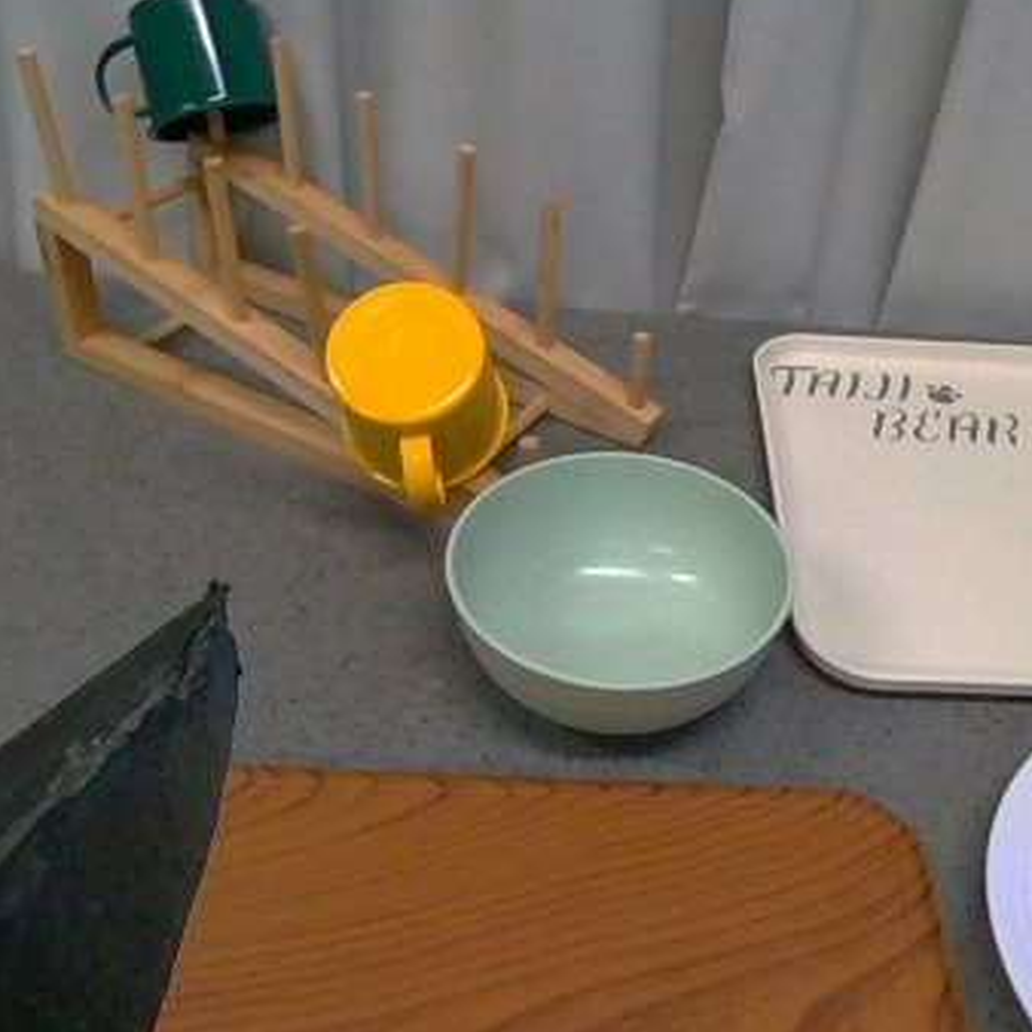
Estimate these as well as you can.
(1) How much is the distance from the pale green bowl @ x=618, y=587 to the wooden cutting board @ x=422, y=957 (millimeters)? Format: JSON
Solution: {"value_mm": 187}
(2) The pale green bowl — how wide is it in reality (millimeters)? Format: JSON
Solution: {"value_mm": 133}
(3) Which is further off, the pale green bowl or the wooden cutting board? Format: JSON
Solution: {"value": "pale green bowl"}
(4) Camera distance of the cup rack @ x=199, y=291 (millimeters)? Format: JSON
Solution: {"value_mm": 596}
